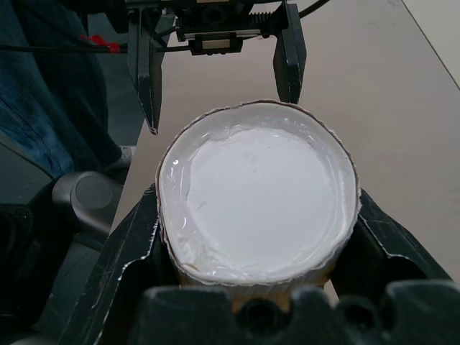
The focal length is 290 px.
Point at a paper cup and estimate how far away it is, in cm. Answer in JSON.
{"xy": [257, 190], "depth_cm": 6.9}
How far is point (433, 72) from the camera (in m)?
0.37
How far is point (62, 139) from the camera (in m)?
0.83
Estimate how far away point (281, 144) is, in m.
0.07
